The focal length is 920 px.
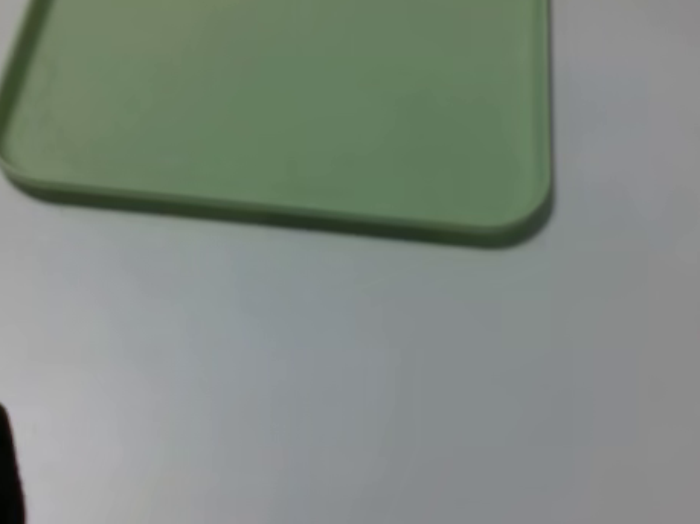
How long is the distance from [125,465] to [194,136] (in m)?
0.146

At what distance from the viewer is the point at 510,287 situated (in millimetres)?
392

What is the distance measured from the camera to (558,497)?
35.4cm

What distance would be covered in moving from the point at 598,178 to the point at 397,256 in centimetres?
10.2

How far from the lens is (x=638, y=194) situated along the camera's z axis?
41.7cm

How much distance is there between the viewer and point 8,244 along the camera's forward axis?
1.268 ft

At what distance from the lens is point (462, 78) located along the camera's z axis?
436 mm

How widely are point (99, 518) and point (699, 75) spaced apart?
336 millimetres

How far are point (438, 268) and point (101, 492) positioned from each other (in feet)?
0.523

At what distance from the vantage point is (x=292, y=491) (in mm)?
348

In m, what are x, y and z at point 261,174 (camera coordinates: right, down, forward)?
(-0.039, -0.038, 0.405)

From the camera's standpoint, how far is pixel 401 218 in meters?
0.392

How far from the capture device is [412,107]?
0.427 metres

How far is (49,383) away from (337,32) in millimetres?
209

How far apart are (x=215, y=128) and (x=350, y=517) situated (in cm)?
17.8

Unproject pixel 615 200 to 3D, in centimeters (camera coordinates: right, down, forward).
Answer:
(11.9, -2.8, 41.5)

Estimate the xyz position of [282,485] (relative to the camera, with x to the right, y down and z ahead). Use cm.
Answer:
(-2.5, 8.3, 34.9)

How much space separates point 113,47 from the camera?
431 mm
